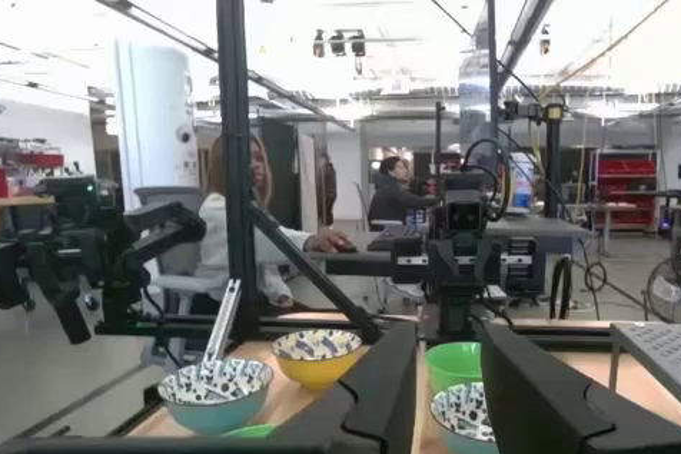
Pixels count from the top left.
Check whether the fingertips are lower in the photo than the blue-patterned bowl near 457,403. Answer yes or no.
no
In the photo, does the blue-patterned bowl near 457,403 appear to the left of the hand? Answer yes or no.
no
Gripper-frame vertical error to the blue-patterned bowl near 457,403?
25.5 cm down
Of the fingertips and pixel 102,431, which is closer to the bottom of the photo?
pixel 102,431
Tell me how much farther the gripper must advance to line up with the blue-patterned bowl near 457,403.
about 30.9 cm
